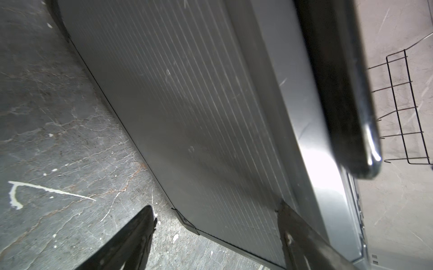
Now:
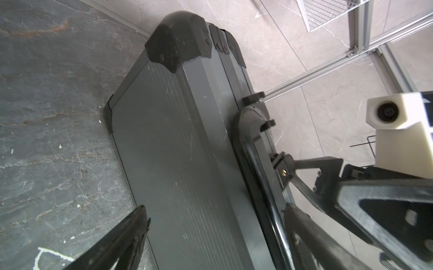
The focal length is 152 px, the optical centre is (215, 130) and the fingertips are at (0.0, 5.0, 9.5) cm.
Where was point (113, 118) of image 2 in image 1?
[61, 13]
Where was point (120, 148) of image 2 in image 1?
[91, 67]
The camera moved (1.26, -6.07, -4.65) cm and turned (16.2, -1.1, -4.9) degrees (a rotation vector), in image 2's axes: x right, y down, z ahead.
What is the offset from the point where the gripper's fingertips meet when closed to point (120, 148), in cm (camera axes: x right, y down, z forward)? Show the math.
Same point in image 1: (91, 67)
Lens distortion: small, but non-square pixels can throw off triangulation
Estimated depth ≈ 24.1 cm
Right of the camera ≈ -15.1 cm
Down from the camera ≈ 2.7 cm
From the fingertips = (right, down, depth) - fingertips = (-15.1, 2.7, 24.1) - (0.0, 5.0, 9.5) = (-15.1, -2.3, 14.6) cm
Between the fingers? no
